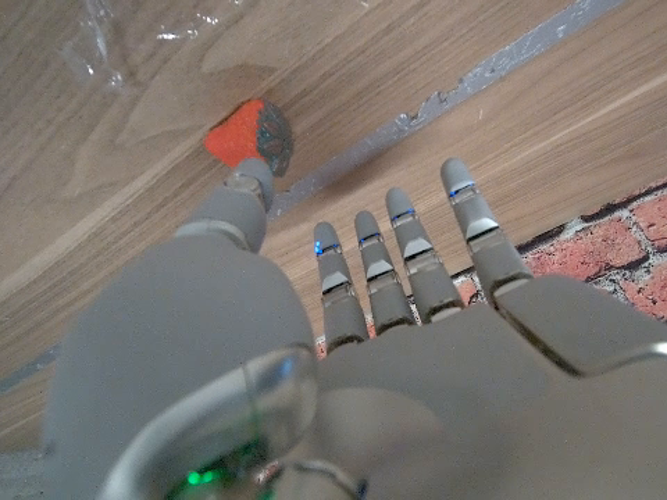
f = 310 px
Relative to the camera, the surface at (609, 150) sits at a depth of 11.2 inches.
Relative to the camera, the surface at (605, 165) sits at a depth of 11.9 inches.
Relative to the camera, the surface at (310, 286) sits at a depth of 14.7 inches.
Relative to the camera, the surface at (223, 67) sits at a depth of 6.9 inches.
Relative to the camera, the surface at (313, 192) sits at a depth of 10.1 inches.
